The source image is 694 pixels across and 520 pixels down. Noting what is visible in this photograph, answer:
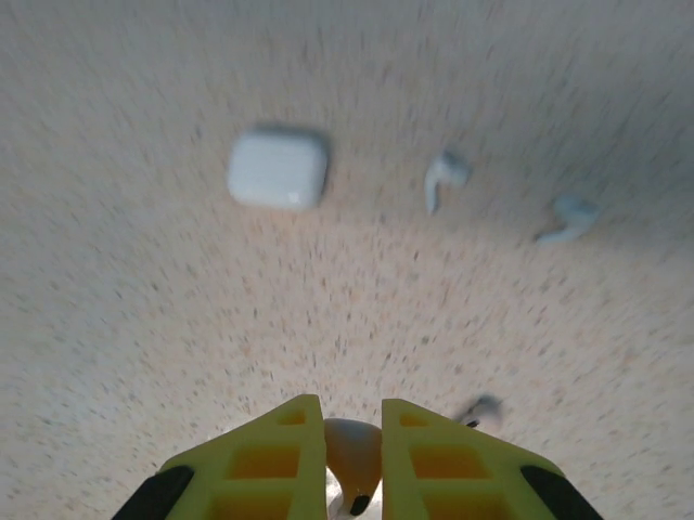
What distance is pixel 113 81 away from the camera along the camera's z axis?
0.969 feet

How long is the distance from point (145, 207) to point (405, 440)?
26.6cm

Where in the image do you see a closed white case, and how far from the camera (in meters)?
(278, 169), 0.243 meters

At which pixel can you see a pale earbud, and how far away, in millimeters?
(352, 452), 90 millimeters

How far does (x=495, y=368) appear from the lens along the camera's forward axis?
0.233 meters

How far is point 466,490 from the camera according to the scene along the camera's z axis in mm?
58

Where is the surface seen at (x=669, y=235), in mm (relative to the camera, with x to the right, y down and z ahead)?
(168, -15, 219)

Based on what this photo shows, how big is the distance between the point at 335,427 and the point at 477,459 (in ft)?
0.113

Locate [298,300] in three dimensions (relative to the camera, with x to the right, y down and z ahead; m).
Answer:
(-0.030, 0.022, 0.257)

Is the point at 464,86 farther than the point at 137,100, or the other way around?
the point at 137,100

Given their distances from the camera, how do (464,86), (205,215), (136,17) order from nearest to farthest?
1. (464,86)
2. (205,215)
3. (136,17)

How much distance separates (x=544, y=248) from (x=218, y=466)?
0.214m

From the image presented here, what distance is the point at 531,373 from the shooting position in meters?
0.229

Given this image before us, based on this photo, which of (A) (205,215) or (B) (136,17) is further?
(B) (136,17)

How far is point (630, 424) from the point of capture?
0.713 feet

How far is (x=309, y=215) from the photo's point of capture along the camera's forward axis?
0.260m

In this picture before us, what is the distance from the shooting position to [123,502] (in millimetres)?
272

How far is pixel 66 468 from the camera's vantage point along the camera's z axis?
28.2 centimetres

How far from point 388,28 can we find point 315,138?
80 mm
